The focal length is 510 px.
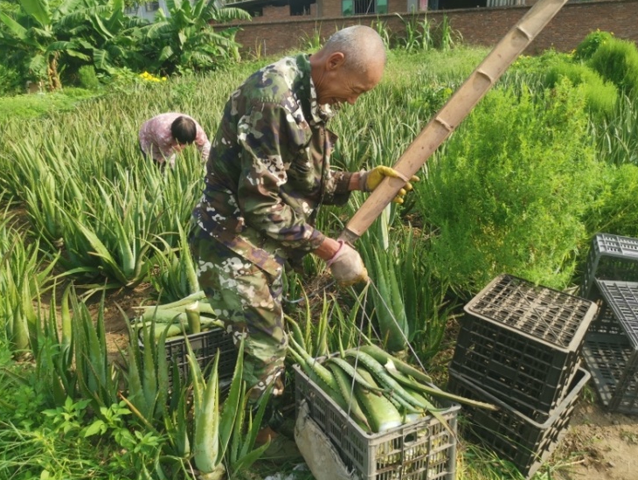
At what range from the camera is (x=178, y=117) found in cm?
396

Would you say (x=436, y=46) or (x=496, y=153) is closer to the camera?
(x=496, y=153)

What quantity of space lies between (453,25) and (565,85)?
1568 centimetres

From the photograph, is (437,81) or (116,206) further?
(437,81)

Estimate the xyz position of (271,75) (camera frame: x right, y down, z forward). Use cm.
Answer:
(-15, -52, 161)

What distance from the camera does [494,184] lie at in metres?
2.34

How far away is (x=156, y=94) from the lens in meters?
8.20

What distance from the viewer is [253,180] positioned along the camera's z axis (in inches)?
63.1

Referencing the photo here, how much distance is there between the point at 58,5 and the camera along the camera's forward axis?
15.1 metres

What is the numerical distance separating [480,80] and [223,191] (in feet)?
3.20

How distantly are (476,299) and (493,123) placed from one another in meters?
0.87

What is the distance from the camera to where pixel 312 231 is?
1749 mm

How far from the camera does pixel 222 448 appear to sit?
1.70m

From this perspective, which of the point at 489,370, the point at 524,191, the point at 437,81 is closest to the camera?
the point at 489,370

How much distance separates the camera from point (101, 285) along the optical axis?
10.3ft

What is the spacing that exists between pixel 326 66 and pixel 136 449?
1.35m

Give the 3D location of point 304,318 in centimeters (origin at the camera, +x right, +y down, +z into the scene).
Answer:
(-7, 39, 256)

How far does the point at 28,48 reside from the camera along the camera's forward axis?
1445 cm

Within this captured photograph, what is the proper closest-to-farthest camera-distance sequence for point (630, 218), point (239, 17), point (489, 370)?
point (489, 370), point (630, 218), point (239, 17)

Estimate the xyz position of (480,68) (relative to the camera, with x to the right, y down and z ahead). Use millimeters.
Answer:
(560, -596, 1783)

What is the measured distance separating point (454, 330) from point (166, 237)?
71.9 inches

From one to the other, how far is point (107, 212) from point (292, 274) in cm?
132

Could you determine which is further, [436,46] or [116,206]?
[436,46]
